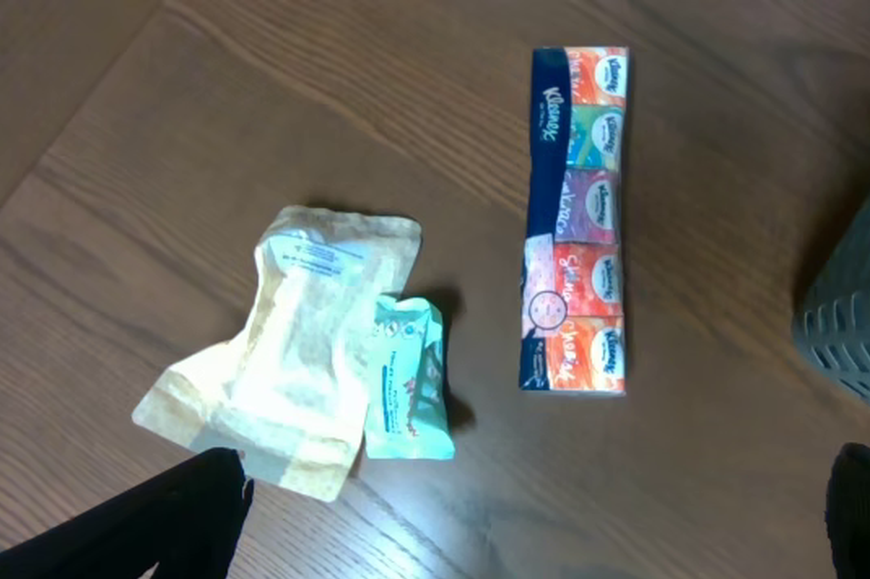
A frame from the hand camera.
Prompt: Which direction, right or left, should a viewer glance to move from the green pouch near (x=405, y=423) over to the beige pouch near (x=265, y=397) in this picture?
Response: Left

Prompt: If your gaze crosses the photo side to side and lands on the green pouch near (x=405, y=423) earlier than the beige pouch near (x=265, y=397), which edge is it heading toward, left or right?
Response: Left

